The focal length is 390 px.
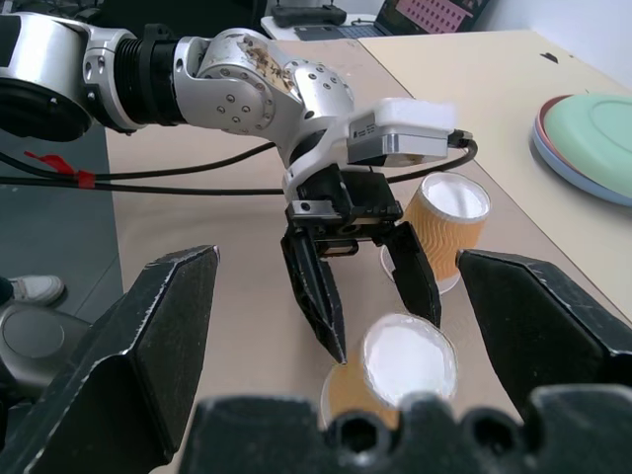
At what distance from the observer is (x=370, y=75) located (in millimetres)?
588

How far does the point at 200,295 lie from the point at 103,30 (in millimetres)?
252

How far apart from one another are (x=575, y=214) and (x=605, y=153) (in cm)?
7.2

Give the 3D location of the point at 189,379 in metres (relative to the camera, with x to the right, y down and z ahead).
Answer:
(-0.024, 0.028, 0.076)

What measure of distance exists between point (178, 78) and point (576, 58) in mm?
762

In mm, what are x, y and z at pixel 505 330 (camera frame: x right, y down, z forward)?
(41, 20, 82)

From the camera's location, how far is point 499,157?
487 millimetres

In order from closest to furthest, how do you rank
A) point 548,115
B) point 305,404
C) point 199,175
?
1. point 305,404
2. point 199,175
3. point 548,115

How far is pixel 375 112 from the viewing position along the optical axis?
0.602 feet

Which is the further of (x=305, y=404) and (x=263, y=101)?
(x=263, y=101)

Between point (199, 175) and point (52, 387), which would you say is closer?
point (52, 387)

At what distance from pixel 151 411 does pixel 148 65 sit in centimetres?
24.3

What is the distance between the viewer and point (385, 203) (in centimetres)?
23.7

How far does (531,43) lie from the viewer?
0.770 meters

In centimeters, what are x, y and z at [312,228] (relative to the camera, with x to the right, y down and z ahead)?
(0.1, -0.4, 21.7)

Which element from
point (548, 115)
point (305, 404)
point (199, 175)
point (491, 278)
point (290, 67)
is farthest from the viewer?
point (548, 115)

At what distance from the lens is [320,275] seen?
0.209m

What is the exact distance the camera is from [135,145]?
15.44 inches

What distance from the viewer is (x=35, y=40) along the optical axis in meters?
0.234

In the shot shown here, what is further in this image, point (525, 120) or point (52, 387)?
point (525, 120)

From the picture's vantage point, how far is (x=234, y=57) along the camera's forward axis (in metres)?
0.239

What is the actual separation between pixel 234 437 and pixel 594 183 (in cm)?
48.9

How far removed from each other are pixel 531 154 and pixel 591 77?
0.339 metres
